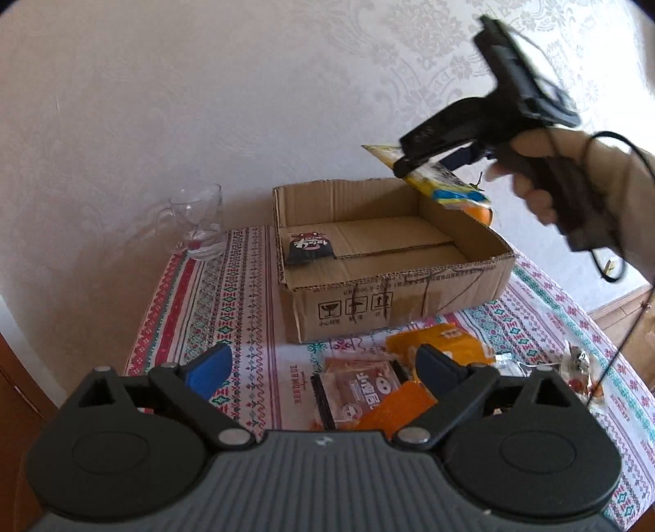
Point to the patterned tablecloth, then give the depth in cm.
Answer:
(213,303), 33.9 cm

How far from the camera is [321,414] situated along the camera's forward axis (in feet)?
0.651

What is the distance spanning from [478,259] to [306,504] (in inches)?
14.79

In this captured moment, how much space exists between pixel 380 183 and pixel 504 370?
13.47 inches

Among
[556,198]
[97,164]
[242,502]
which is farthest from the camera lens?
[97,164]

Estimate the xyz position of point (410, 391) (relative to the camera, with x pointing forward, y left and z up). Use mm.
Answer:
(190, -59, -79)

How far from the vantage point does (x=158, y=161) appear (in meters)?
0.396

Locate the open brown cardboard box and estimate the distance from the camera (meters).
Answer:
(470, 282), 0.283 meters

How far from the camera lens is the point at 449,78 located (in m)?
0.402

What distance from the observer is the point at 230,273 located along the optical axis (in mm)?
392

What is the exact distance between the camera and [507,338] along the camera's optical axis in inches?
11.00

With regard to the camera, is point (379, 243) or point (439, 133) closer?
point (439, 133)

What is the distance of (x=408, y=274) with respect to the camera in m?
0.257

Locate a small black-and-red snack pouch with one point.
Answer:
(308, 248)

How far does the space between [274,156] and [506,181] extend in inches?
18.30

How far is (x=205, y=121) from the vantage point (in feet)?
1.254

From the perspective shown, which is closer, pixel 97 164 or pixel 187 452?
pixel 187 452

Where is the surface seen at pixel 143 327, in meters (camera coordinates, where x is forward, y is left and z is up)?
(0.304, 0.208, -0.061)

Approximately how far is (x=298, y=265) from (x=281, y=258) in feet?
0.278

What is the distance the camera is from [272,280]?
37.9 cm

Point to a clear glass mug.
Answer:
[200, 221]

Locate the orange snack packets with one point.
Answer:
[368,393]
